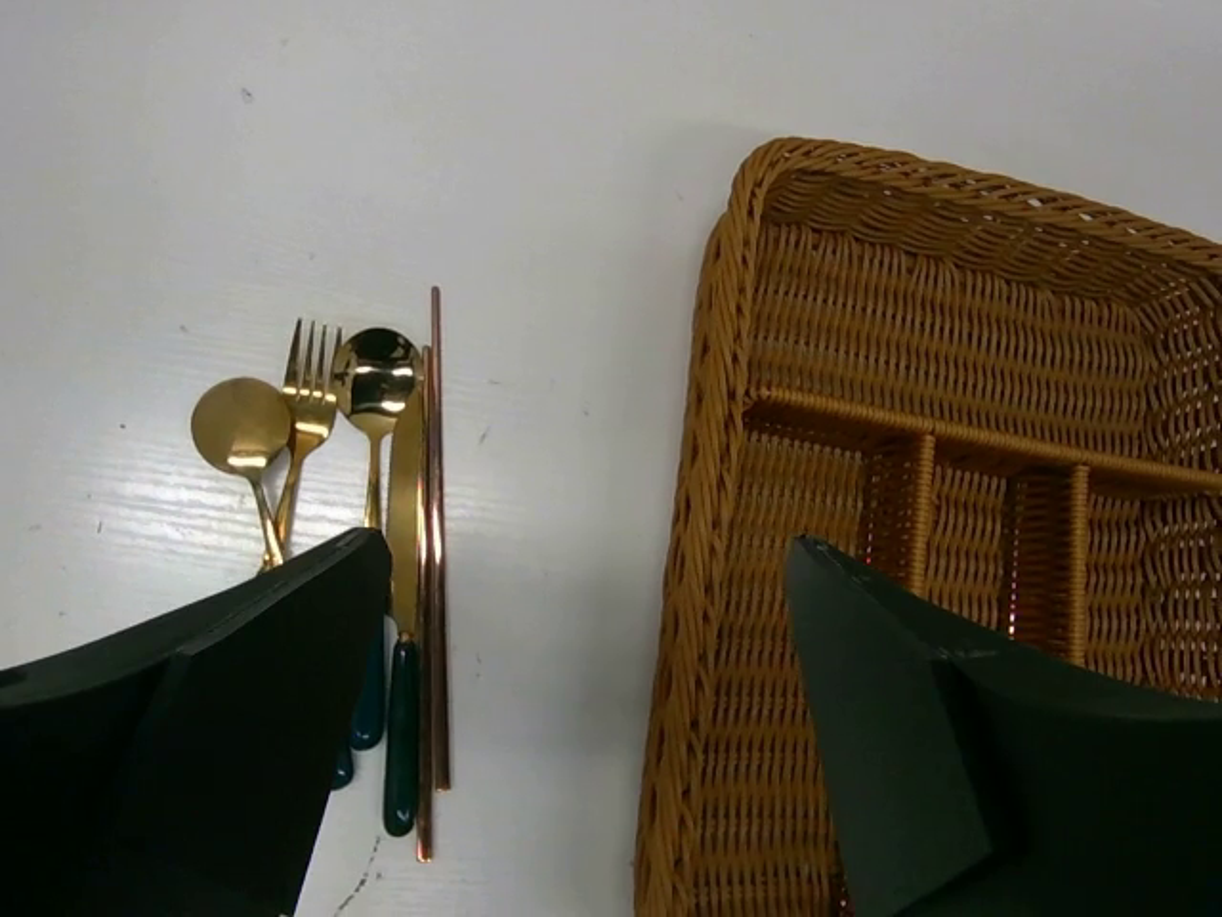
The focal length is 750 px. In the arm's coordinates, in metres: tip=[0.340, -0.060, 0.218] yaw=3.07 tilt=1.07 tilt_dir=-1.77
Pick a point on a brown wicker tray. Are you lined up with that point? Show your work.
Brown wicker tray: pixel (957, 367)
Going straight down, the gripper lands at: (494, 575)
Gap right in the image ≈ 0.244 m
Gap up in the image ≈ 0.115 m
Image right, in the arm's axes = (cos(yaw), sin(yaw)) = (cos(3.07), sin(3.07)) = (-0.997, 0.072)
Image up, in the arm's axes = (-sin(yaw), cos(yaw)) = (-0.072, -0.997)
Move = gap right × image right + gap up × image up = 0.244 × (-0.997, 0.072) + 0.115 × (-0.072, -0.997) = (-0.252, -0.097) m
Target = tip + move = (0.340, -0.060) + (-0.252, -0.097) = (0.088, -0.157) m
Distance to move = √((-0.252)² + (-0.097)²) = 0.270 m
Lined up (within 0.02 m)? 0.270 ≥ 0.02, so no
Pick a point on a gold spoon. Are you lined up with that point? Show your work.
Gold spoon: pixel (239, 419)
Going straight down, the gripper lands at: (494, 575)
Gap right in the image ≈ -0.113 m
Gap up in the image ≈ 0.065 m
Image right, in the arm's axes = (cos(yaw), sin(yaw)) = (cos(3.07), sin(3.07)) = (-0.997, 0.072)
Image up, in the arm's axes = (-sin(yaw), cos(yaw)) = (-0.072, -0.997)
Move = gap right × image right + gap up × image up = -0.113 × (-0.997, 0.072) + 0.065 × (-0.072, -0.997) = (0.108, -0.073) m
Target = tip + move = (0.340, -0.060) + (0.108, -0.073) = (0.448, -0.133) m
Distance to move = √(0.108² + (-0.073)²) = 0.130 m
Lined up (within 0.02 m)? 0.130 ≥ 0.02, so no
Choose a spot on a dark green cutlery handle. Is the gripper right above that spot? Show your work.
Dark green cutlery handle: pixel (401, 793)
Going straight down, the gripper lands at: (494, 575)
Gap right in the image ≈ -0.036 m
Gap up in the image ≈ -0.093 m
Image right, in the arm's axes = (cos(yaw), sin(yaw)) = (cos(3.07), sin(3.07)) = (-0.997, 0.072)
Image up, in the arm's axes = (-sin(yaw), cos(yaw)) = (-0.072, -0.997)
Move = gap right × image right + gap up × image up = -0.036 × (-0.997, 0.072) + (-0.093) × (-0.072, -0.997) = (0.043, 0.090) m
Target = tip + move = (0.340, -0.060) + (0.043, 0.090) = (0.383, 0.030) m
Distance to move = √(0.043² + 0.090²) = 0.100 m
Lined up (within 0.02 m)? 0.100 ≥ 0.02, so no
